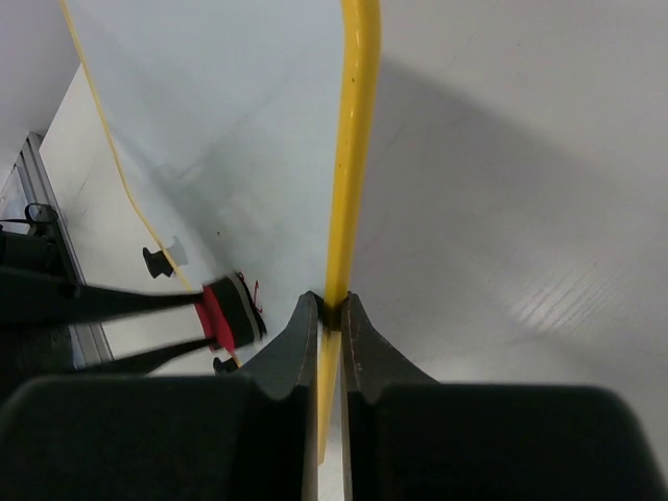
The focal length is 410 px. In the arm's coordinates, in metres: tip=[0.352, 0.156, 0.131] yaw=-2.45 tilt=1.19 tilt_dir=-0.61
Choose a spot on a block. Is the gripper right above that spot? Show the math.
Block: pixel (223, 313)
Spot straight below the gripper: (442, 320)
Error right in the picture ~ -0.072 m
Error up in the picture ~ 0.001 m
Picture right, in the arm's axes = (cos(yaw), sin(yaw)) = (cos(-2.45), sin(-2.45)) = (-0.770, -0.638)
Picture up, in the arm's axes = (-sin(yaw), cos(yaw)) = (0.638, -0.770)
Move = error right * picture right + error up * picture up = -0.072 * (-0.770, -0.638) + 0.001 * (0.638, -0.770) = (0.056, 0.045) m
Goal = tip + move = (0.352, 0.156) + (0.056, 0.045) = (0.408, 0.201) m
Length of the move = sqrt(0.056**2 + 0.045**2) = 0.072 m
Lined up (within 0.02 m)? 0.072 >= 0.02, so no
